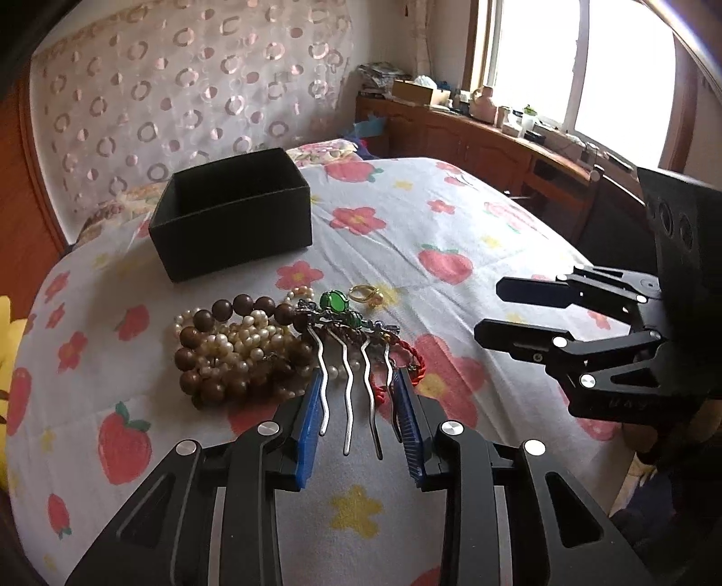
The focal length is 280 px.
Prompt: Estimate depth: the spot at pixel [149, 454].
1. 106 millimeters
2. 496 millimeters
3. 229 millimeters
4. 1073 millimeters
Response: 1

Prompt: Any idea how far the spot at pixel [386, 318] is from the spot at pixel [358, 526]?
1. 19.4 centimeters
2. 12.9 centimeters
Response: 2

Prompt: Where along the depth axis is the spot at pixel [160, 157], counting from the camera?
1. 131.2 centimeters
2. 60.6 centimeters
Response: 1

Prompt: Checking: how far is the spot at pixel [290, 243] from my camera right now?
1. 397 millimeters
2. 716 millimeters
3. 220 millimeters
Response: 3

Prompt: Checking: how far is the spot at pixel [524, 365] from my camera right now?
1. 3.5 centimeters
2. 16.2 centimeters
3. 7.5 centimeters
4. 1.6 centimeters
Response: 2

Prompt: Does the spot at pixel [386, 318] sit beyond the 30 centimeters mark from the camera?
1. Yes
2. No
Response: 2

